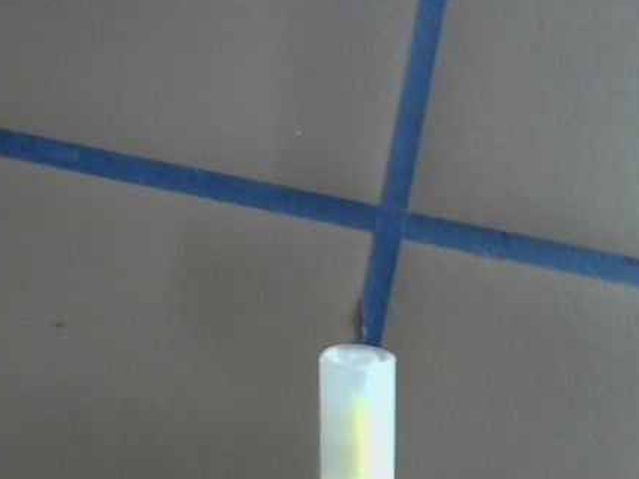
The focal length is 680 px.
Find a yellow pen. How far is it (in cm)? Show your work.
Location: (357, 373)
Opposite edges: (321, 465), (394, 465)
Size in pixels = 394 − 321 = 73 px
True size ≈ 1.4 cm
Distance = focal length × true size / size in pixels = 680 × 1.4 / 73 = 13.0 cm
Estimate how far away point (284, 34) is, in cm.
25.6
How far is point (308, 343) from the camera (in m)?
0.25
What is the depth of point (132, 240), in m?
0.25
